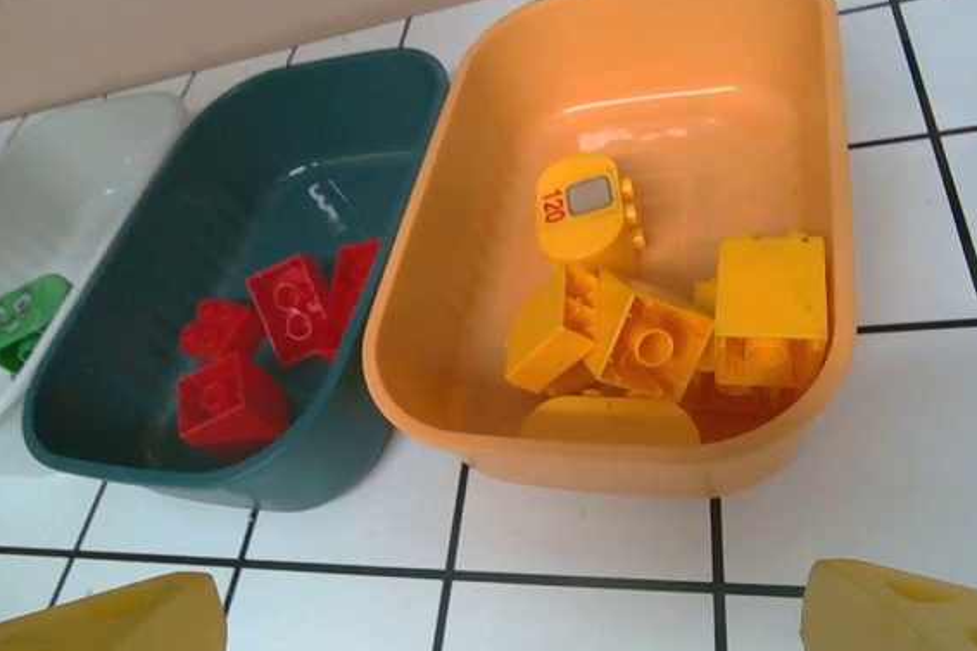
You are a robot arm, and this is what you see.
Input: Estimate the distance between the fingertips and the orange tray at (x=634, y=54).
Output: I'd put it at 32.1 centimetres.
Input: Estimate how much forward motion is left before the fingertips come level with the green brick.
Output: About 24.1 centimetres.
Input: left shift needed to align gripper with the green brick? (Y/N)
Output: Y.
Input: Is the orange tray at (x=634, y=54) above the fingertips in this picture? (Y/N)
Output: Y.
